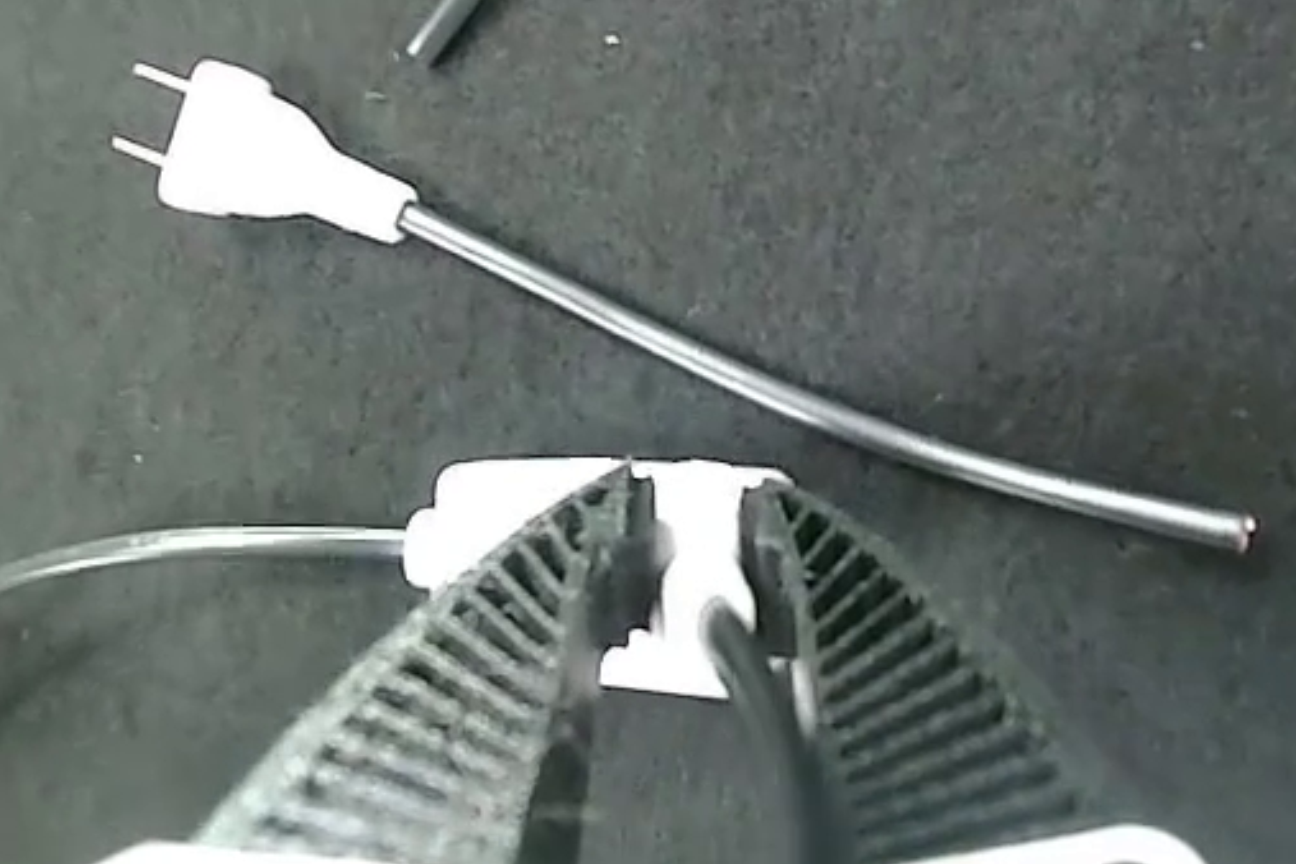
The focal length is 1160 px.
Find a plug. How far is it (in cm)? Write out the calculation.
Position in the image: (251, 164)
Endpoints: (176, 128), (412, 201)
Size in pixels = sqrt((412 - 176)**2 + (201 - 128)**2) = 247 px
Actual size ~ 3.9 cm
Distance from the camera = focal length * actual size / size in pixels = 1160 * 3.9 / 247 = 18.3 cm
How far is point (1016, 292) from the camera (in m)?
0.157
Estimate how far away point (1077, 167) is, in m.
0.154
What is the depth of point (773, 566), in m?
0.119
